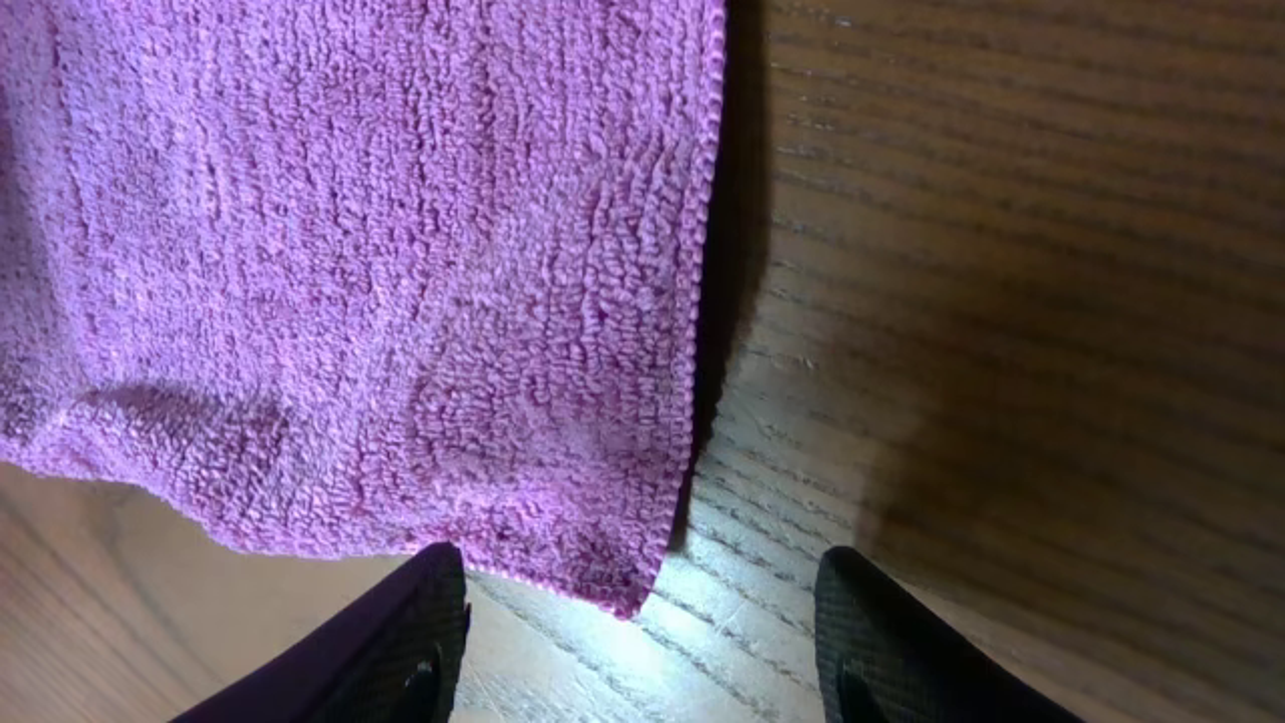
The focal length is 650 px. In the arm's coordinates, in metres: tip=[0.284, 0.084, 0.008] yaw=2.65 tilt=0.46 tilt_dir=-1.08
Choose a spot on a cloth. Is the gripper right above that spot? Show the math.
Cloth: pixel (354, 199)
Where the gripper would land: (673, 549)
Error right in the image ≈ -0.067 m
Error up in the image ≈ 0.058 m
Image right, in the arm's axes = (cos(yaw), sin(yaw)) = (cos(2.65), sin(2.65)) = (-0.882, 0.472)
Image up, in the arm's axes = (-sin(yaw), cos(yaw)) = (-0.472, -0.882)
Move = error right × image right + error up × image up = -0.067 × (-0.882, 0.472) + 0.058 × (-0.472, -0.882) = (0.032, -0.083) m
New position = tip + move = (0.284, 0.084) + (0.032, -0.083) = (0.316, 0.001) m
Length of the move = √(0.032² + (-0.083)²) = 0.089 m
Lined up (within 0.02 m)? 0.089 ≥ 0.02, so no
